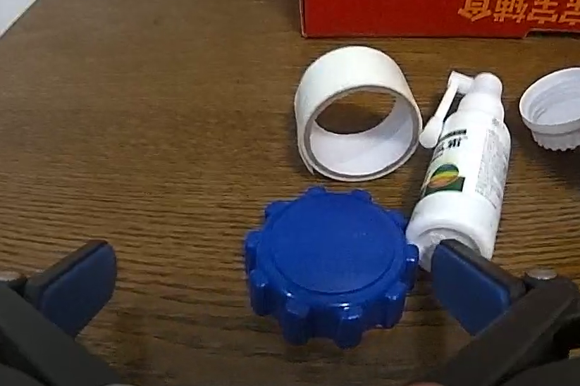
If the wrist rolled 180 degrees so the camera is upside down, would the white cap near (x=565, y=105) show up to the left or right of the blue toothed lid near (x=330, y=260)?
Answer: Left
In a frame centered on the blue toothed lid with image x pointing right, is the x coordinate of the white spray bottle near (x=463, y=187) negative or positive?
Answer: Positive
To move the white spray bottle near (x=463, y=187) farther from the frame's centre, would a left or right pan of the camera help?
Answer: Left
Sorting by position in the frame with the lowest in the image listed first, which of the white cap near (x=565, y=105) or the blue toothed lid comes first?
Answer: The blue toothed lid
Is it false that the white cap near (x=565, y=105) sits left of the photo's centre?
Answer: Yes
